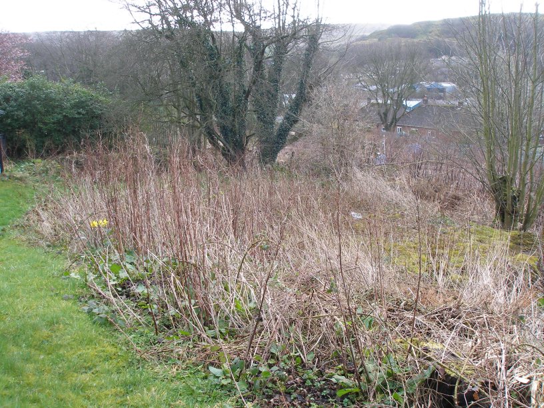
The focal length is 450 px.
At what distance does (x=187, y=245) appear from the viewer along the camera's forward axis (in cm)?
436

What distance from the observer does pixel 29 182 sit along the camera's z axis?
1209 cm

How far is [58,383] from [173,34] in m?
12.9

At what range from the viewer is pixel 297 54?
16.0 metres

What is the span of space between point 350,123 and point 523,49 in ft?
21.5

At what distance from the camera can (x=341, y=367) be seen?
3596 mm

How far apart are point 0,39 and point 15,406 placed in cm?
2612

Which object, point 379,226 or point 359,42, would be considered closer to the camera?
point 379,226

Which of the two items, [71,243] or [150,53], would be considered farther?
[150,53]

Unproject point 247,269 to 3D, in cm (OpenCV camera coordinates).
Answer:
(-26, 70, 482)

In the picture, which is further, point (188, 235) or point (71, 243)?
point (71, 243)

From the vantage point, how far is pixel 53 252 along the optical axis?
6.51 m

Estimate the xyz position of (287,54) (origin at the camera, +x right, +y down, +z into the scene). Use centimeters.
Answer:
(52, -518, 1553)

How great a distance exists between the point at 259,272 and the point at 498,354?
2.24 meters

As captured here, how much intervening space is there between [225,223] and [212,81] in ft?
34.4

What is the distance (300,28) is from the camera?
1515 cm

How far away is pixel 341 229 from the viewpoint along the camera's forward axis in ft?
20.0

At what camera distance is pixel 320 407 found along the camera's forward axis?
3141 mm

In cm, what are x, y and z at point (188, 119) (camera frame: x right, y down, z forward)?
(-297, -299, 1591)

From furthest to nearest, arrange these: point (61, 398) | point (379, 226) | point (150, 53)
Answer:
point (150, 53)
point (379, 226)
point (61, 398)

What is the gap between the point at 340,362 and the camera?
3.68 m

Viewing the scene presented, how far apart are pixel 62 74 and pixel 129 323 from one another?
2423 cm

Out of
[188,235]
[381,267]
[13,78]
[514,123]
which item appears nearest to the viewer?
[381,267]
